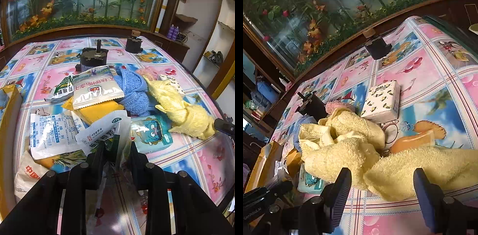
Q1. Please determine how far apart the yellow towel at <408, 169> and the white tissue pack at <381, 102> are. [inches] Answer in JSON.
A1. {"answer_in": 4.6}

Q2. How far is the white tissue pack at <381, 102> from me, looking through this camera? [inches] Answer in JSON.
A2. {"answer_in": 8.6}

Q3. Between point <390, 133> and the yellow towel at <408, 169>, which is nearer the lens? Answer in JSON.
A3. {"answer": "yellow towel at <408, 169>"}

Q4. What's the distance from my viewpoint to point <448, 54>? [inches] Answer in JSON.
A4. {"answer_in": 8.2}

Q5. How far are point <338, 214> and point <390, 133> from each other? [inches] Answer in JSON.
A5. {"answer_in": 5.6}

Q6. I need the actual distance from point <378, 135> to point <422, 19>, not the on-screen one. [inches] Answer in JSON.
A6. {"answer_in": 18.7}

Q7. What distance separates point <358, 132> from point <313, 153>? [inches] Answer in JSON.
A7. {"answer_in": 2.6}

